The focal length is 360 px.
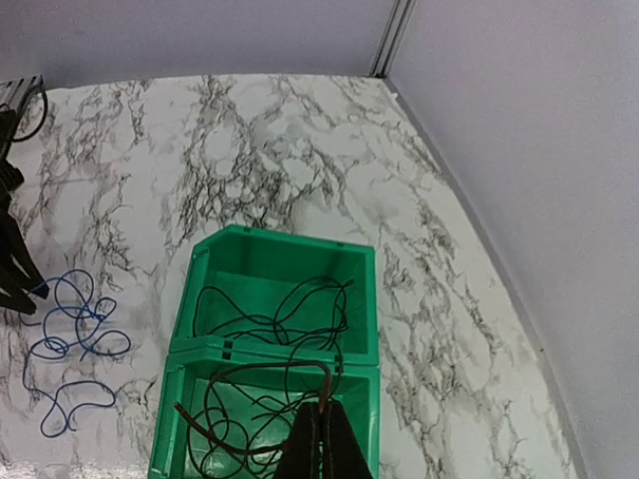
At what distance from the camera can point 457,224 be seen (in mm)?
513

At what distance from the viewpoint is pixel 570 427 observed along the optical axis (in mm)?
360

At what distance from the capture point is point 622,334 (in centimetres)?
30.9

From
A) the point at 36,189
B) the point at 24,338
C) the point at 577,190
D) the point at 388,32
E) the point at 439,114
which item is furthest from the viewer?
the point at 388,32

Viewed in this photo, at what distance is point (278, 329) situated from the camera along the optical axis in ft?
1.198

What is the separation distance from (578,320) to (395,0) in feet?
2.188

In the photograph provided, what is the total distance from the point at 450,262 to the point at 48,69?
2.625 ft

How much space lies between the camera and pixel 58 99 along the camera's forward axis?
494 millimetres

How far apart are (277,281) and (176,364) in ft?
0.493

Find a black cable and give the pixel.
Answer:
[265, 371]

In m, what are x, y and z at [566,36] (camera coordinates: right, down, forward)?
(0.308, -0.251, 0.331)

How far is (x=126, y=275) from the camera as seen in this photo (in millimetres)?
360

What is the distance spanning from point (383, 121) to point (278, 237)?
38.4 cm

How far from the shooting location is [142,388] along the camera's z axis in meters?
0.301

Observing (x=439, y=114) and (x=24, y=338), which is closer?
(x=24, y=338)

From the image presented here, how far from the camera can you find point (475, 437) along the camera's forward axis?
33.8 centimetres

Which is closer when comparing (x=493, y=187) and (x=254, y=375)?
(x=254, y=375)

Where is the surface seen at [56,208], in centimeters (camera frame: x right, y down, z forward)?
(-33.7, -3.9, 38.3)
